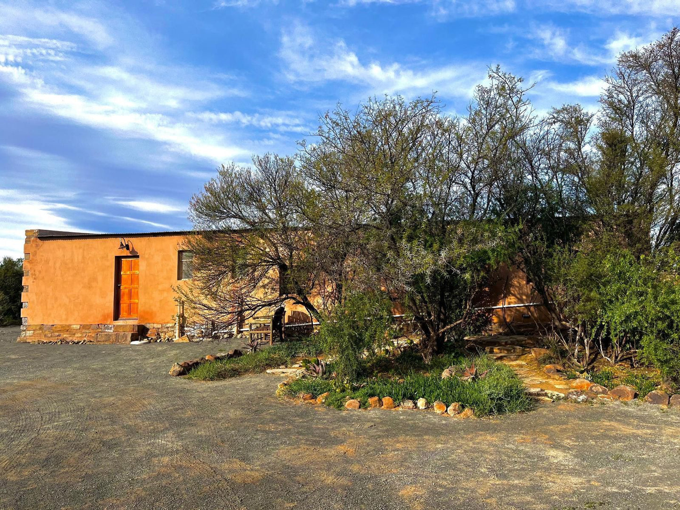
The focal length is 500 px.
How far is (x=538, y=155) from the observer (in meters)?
10.5

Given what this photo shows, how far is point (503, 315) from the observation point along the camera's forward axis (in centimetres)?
1327

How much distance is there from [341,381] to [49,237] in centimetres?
1400

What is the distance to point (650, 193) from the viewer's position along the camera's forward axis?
955cm

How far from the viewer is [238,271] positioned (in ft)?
37.9

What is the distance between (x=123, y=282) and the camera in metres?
17.0

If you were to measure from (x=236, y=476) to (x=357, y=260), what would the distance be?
15.6ft

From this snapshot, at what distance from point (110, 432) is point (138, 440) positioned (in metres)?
0.62

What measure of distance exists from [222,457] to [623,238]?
826 centimetres

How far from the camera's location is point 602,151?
10.1 metres

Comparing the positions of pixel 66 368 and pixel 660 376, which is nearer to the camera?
pixel 660 376

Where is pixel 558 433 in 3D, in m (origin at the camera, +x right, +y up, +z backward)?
(2.66, -2.17, -6.12)

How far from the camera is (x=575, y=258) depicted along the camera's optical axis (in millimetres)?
9180

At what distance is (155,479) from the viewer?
4809mm

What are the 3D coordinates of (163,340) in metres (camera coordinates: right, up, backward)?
(-5.65, -2.73, -16.08)

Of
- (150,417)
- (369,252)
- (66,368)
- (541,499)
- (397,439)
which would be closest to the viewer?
(541,499)

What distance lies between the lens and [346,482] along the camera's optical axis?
469 centimetres

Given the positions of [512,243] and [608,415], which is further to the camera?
[512,243]

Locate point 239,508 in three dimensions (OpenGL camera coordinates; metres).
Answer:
(-0.83, -2.10, -4.16)

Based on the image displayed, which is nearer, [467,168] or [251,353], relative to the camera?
[467,168]

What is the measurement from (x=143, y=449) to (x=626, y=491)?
194 inches

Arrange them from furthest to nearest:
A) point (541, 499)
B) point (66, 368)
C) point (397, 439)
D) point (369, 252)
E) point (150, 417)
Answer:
1. point (66, 368)
2. point (369, 252)
3. point (150, 417)
4. point (397, 439)
5. point (541, 499)

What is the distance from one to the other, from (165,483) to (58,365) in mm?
9471
